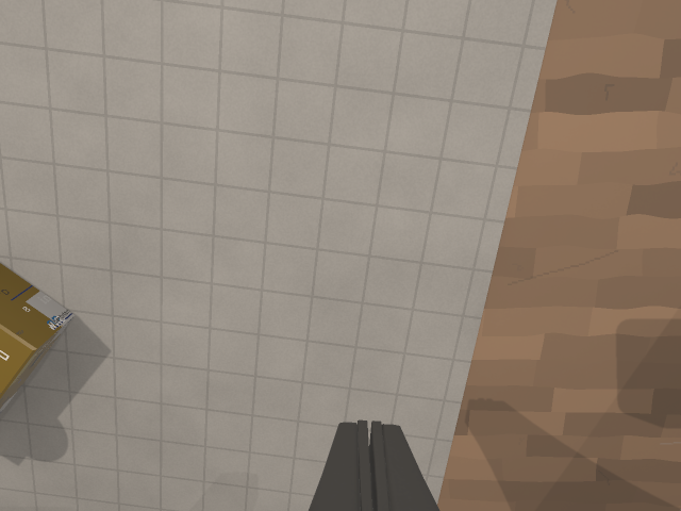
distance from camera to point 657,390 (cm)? Approximately 20.8 centimeters.
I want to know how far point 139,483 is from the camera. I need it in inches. Approximately 9.3 inches.
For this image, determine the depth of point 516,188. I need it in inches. Approximately 7.2 inches.
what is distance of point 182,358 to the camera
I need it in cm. Approximately 21.2 centimeters.
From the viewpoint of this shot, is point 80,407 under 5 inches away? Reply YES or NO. NO.
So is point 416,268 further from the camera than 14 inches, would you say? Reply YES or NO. NO.
